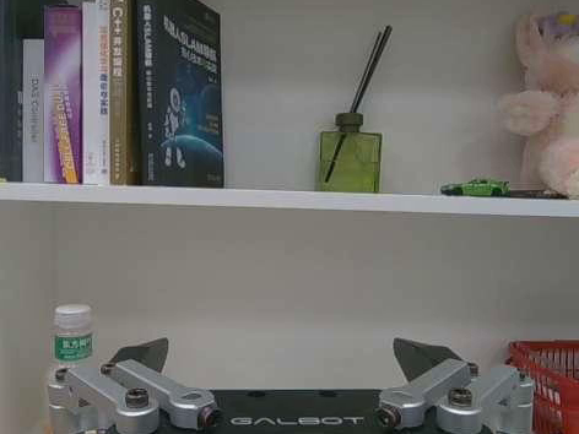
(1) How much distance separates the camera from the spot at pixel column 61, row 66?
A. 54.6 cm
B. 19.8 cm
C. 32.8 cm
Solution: A
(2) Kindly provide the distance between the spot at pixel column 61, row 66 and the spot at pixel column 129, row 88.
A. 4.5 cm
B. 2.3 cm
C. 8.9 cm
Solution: C
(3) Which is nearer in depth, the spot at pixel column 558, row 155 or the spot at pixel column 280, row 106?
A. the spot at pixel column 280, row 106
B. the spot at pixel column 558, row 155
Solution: B
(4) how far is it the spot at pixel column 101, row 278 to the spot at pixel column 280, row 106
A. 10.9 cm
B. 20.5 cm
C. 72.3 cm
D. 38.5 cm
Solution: D
